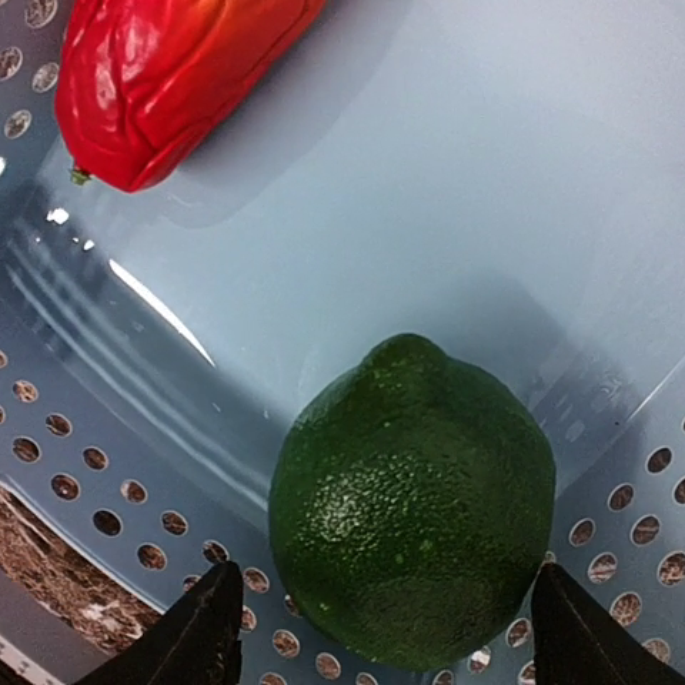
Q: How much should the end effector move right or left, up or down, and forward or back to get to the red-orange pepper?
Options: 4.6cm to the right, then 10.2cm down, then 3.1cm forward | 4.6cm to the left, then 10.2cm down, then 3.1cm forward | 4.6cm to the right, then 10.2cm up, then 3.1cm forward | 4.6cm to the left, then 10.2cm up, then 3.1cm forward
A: 4.6cm to the left, then 10.2cm up, then 3.1cm forward
